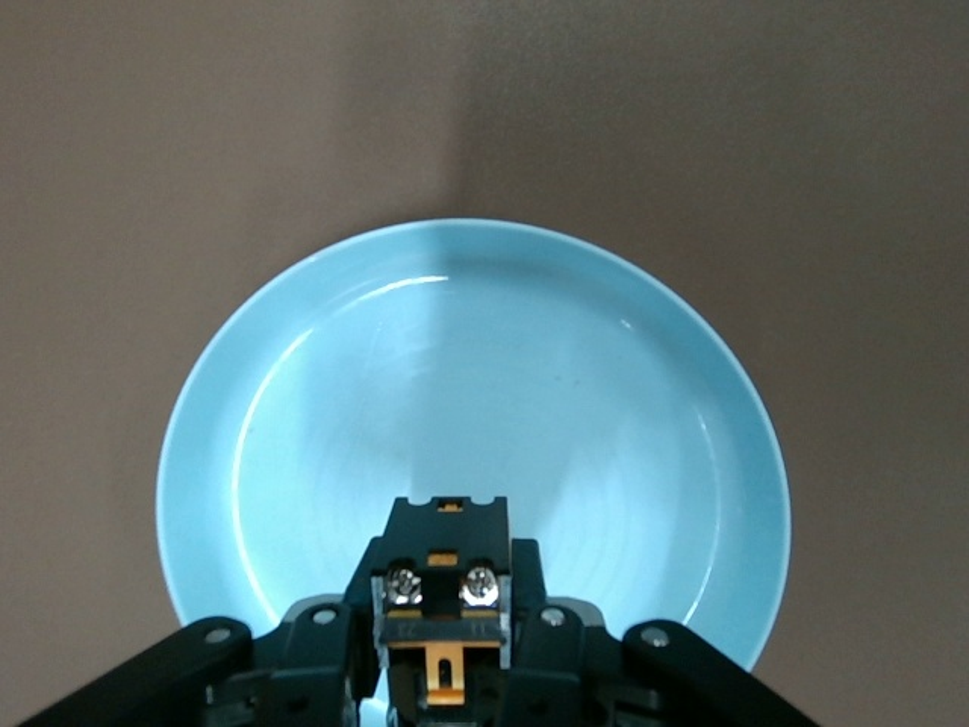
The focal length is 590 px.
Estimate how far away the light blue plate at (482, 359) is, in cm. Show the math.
Actual size ≈ 17.2 cm
Edges: (174, 413), (778, 454)
Size in the image = √((778 - 174)² + (454 - 413)²) = 605 px
Distance = focal length · actual size / size in the image = 590 · 17.2 / 605 = 16.8 cm
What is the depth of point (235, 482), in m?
0.183
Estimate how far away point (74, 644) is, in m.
0.208
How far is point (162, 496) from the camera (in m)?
0.173
